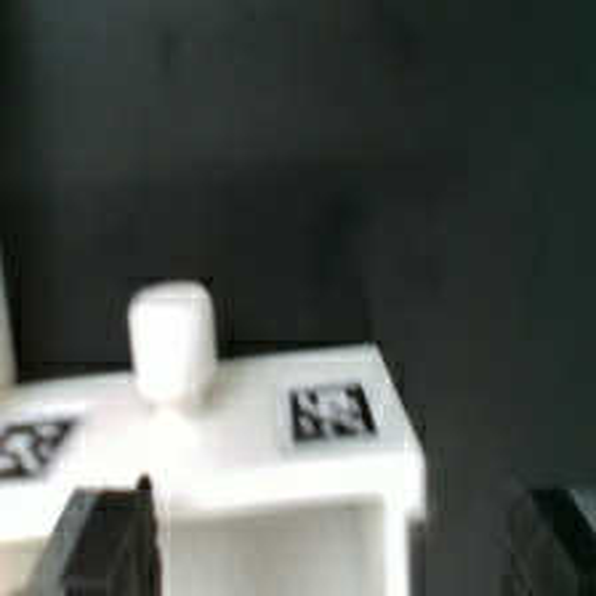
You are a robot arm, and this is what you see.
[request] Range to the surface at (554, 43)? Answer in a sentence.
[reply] The surface at (554, 43) lies at roughly 0.123 m from the camera.
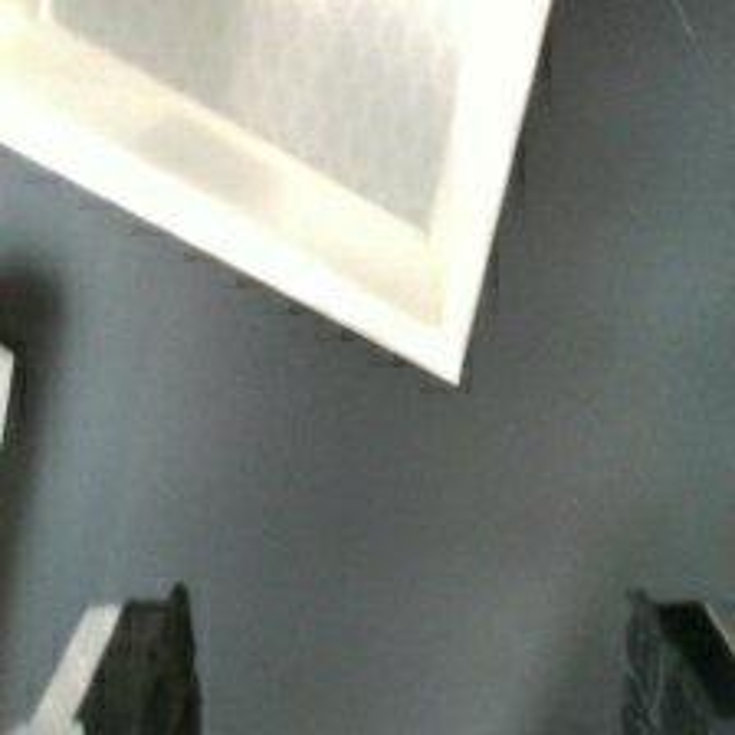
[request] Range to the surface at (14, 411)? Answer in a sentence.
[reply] The surface at (14, 411) lies at roughly 0.149 m from the camera.
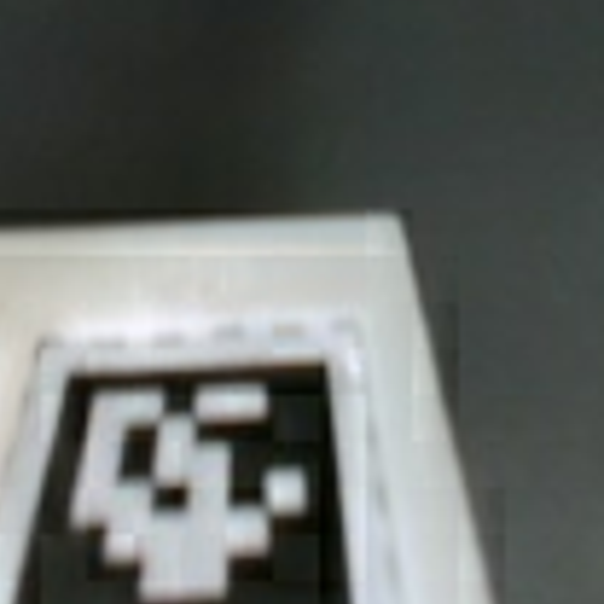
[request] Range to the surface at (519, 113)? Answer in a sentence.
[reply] The surface at (519, 113) lies at roughly 0.124 m from the camera.
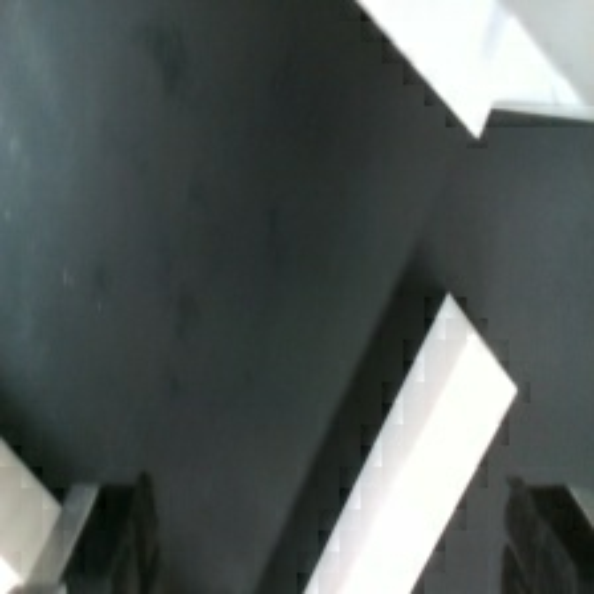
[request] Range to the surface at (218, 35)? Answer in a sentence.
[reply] The surface at (218, 35) lies at roughly 0.165 m from the camera.
